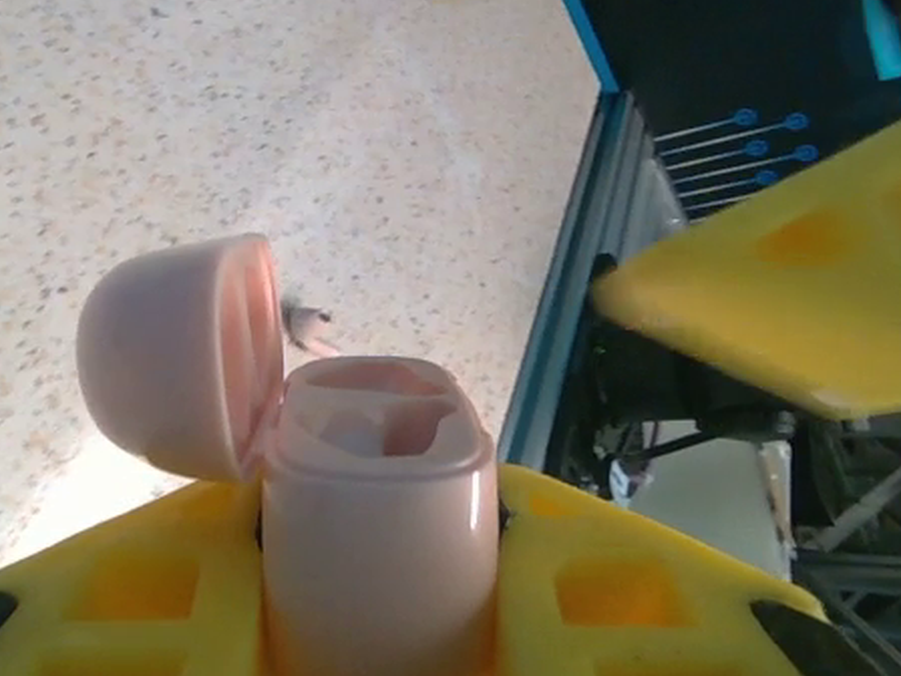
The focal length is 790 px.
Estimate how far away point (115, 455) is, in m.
0.25
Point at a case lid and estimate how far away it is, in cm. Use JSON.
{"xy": [177, 330], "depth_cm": 7.6}
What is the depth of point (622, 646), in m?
0.06
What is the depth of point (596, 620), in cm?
6.7
